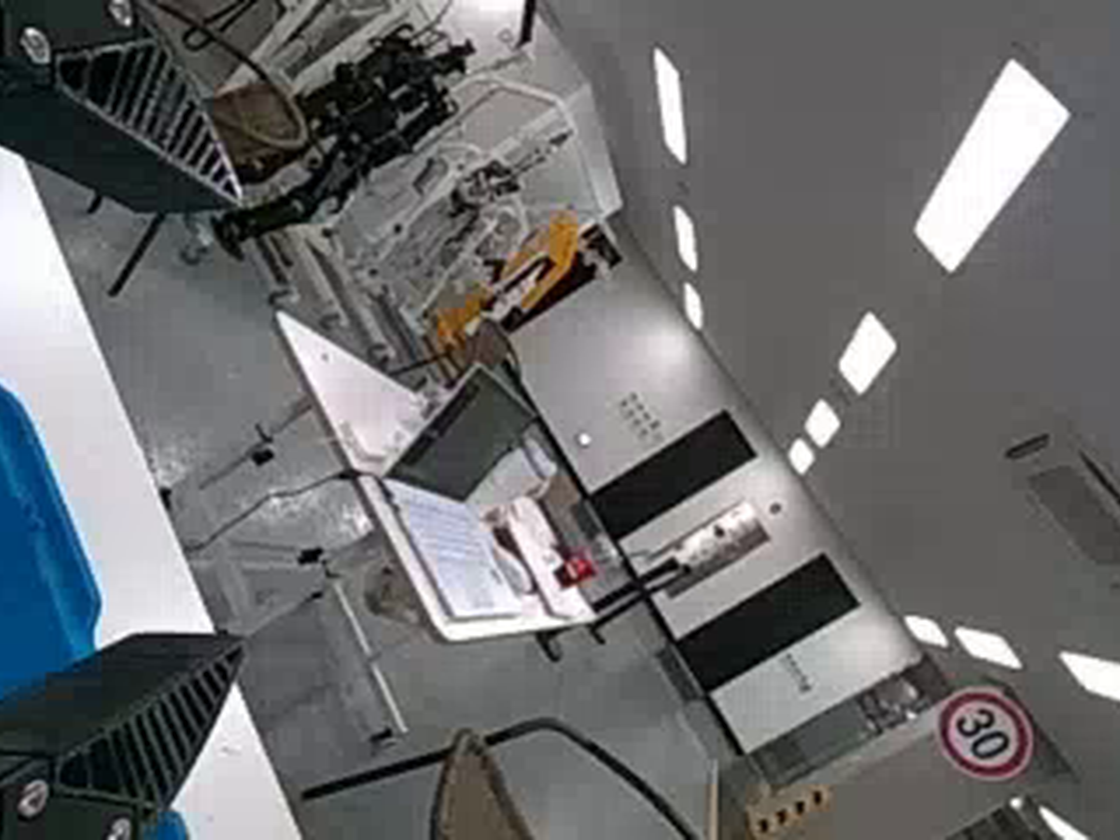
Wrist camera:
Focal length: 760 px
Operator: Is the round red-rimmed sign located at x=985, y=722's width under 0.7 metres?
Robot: yes
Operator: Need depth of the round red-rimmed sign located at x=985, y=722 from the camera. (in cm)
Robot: approx. 407.0 centimetres
